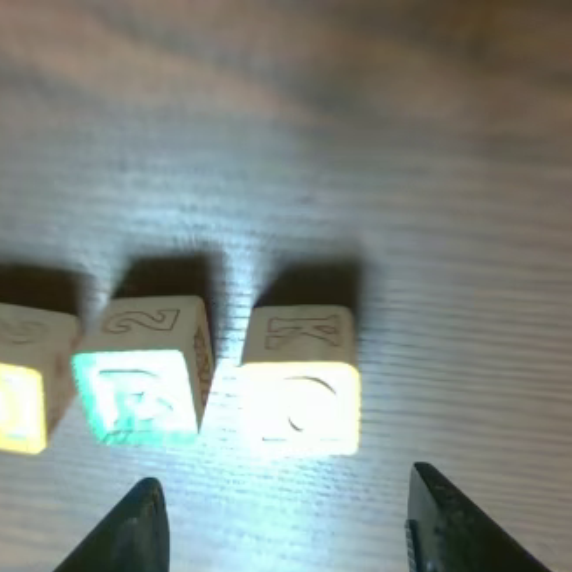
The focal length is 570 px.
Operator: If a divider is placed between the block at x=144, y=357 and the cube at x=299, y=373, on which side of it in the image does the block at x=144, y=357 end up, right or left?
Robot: left
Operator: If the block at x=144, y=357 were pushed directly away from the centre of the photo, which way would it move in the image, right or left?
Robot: left
